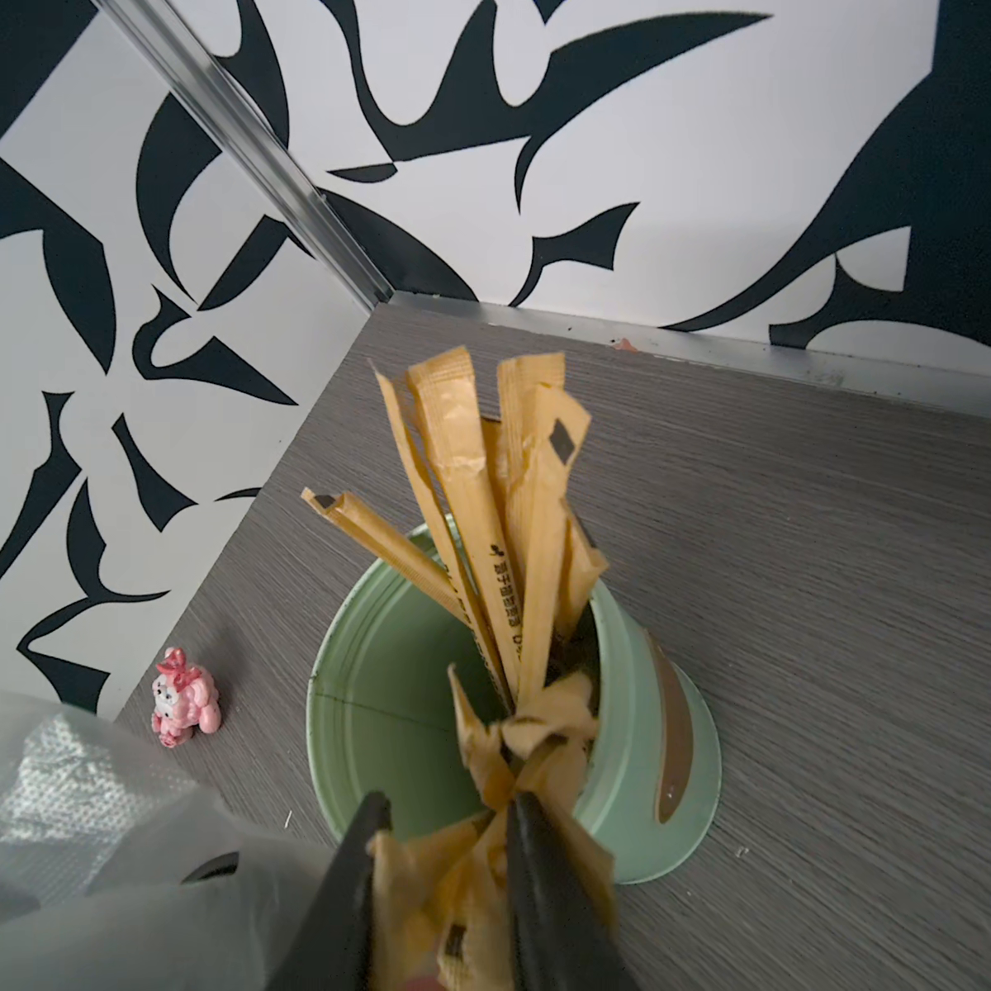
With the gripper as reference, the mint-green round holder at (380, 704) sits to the left.
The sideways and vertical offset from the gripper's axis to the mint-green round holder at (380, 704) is 3.1cm to the left and 7.1cm down.
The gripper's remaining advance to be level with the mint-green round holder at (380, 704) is 9.3cm.
